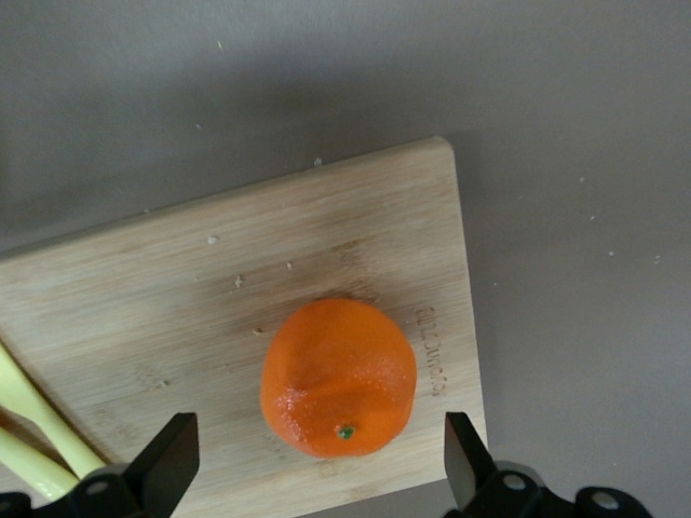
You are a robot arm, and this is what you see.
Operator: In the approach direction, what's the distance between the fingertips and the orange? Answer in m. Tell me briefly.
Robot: About 0.010 metres.
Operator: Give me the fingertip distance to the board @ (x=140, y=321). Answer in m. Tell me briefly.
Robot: My estimate: 0.109 metres.
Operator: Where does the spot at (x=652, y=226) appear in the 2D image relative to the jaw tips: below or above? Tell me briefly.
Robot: In the 2D image, the spot at (x=652, y=226) is above the jaw tips.
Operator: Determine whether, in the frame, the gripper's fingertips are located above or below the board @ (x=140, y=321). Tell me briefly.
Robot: In the frame, the gripper's fingertips are below the board @ (x=140, y=321).
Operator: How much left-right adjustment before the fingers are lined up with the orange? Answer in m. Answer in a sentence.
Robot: It's 0.006 metres to the right.
